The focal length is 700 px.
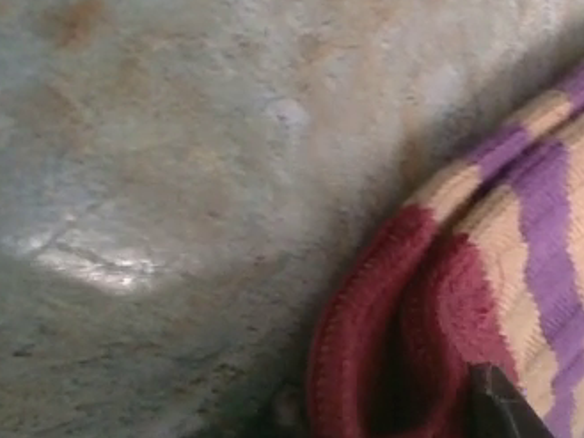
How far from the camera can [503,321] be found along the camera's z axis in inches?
4.16

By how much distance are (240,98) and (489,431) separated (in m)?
0.045

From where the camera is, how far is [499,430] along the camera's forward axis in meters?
0.074

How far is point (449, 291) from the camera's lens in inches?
3.63

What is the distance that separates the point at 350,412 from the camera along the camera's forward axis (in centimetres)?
8.5

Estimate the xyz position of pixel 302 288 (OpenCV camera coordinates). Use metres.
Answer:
(0.002, 0.009, 0.091)

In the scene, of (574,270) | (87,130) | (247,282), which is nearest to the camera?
(87,130)

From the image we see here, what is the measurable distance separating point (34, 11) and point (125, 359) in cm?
3.7

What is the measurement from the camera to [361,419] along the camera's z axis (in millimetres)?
88

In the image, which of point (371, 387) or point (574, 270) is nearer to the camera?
point (371, 387)

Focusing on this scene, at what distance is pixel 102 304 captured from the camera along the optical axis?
7.3cm

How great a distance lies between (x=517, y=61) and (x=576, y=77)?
1.1 centimetres

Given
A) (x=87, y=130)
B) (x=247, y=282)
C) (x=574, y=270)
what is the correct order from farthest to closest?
1. (x=574, y=270)
2. (x=247, y=282)
3. (x=87, y=130)

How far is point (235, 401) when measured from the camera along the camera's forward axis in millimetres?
91

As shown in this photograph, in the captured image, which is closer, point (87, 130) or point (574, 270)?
point (87, 130)

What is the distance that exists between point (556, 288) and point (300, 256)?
0.051m

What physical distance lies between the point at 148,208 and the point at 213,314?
17 mm

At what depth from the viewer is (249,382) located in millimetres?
92

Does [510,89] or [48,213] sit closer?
[48,213]

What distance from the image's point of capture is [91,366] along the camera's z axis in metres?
0.075

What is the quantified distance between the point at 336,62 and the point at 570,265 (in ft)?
0.199

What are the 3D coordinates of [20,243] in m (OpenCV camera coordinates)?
(-0.024, 0.002, 0.065)

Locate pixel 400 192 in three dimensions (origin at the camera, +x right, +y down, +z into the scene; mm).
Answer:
(15, -4, 96)
